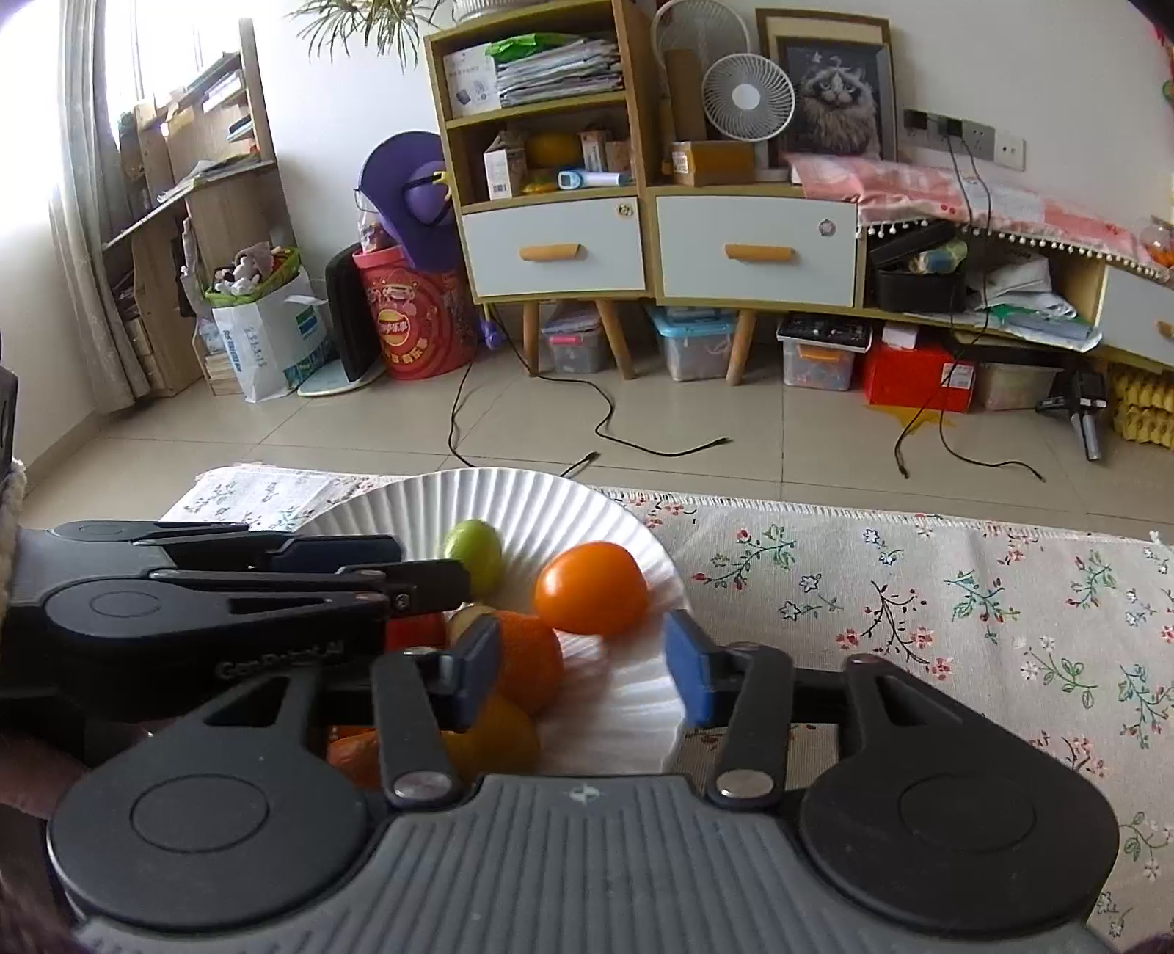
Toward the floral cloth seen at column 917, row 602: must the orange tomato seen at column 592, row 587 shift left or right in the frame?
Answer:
right
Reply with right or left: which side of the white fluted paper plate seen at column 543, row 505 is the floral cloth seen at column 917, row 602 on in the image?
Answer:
right
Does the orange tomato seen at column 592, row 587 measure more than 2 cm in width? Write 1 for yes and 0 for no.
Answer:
1
